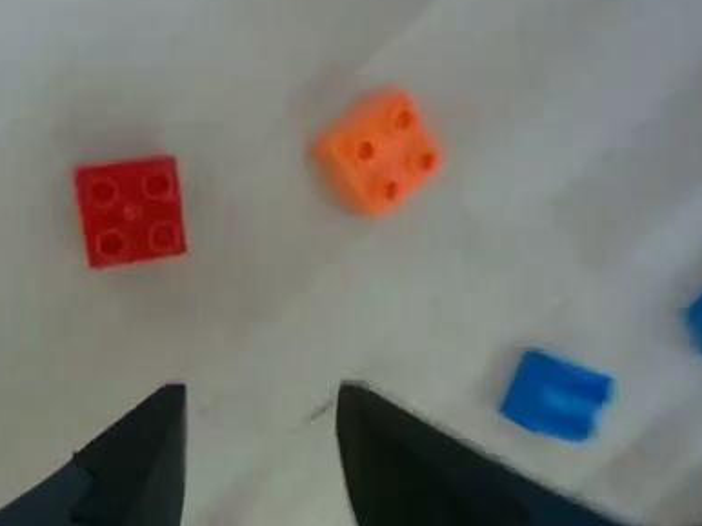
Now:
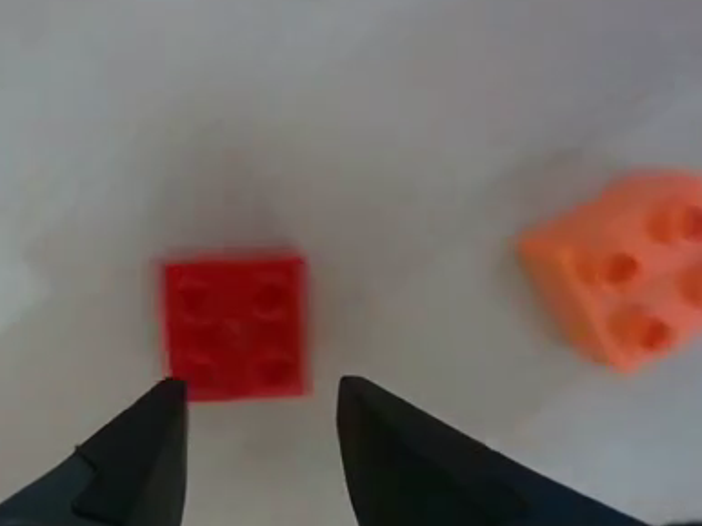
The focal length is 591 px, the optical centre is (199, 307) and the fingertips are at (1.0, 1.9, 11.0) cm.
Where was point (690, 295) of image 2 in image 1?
[404, 164]
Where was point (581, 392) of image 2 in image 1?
[350, 237]
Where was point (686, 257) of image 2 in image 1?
[400, 141]
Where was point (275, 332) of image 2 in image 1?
[162, 208]
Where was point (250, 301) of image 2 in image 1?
[143, 188]
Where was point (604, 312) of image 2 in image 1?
[360, 178]
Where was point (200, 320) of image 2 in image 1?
[106, 205]
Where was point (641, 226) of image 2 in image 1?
[375, 124]
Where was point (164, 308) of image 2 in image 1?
[78, 200]
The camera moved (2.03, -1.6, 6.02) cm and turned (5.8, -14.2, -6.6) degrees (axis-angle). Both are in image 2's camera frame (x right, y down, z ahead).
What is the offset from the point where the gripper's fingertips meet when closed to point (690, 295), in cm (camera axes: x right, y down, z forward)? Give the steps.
Match in image 1: (404, 164)
Lens distortion: small
Without the rotation = (404, 164) rotated by (-5.8, 14.2, 6.6) degrees = (596, 248)
Parallax in x = 596 − 690 = -94 px
Pixels from centre = 596 − 199 = 397 px
Depth = (focal length × move right − pixels from centre × move ahead) / parallax = (591 × 2.03 − 397 × 6.02) / (-94) = (1199.73 − 2389.94) / (-94) = -1190.21 / (-94) = 12.7 cm
Right of the camera ≈ 10.7 cm
Down from the camera ≈ -0.3 cm
Offset = (right, down, depth) − fingertips = (10.7, -0.3, 12.7) − (1.0, 1.9, 11.0) = (9.7, -2.2, 1.7) cm
Would closing now pinch that exact spot? no
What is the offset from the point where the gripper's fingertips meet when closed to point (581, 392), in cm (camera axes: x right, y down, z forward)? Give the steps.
Match in image 1: (350, 237)
Lens distortion: small
Without the rotation = (350, 237) rotated by (-5.8, 14.2, 6.6) degrees = (523, 322)
Parallax in y = 322 − 392 = -70 px
Pixels from centre = 322 − 307 = 15 px
Depth = (focal length × move down − pixels from centre × move ahead) / parallax = (591 × (-1.6) − 15 × 6.02) / (-70) = (-945.6 − 90.3) / (-70) = -1035.9 / (-70) = 14.8 cm
Right of the camera = (x − centre x) × depth / focal length = (581 − 199) × 14.8 / 591 = 9.6 cm
Down from the camera = (y − centre y) × depth / focal length = (392 − 307) × 14.8 / 591 = 2.1 cm
Offset = (right, down, depth) − fingertips = (9.6, 2.1, 14.8) − (1.0, 1.9, 11.0) = (8.6, 0.2, 3.8) cm
Would closing now pinch that exact spot? no
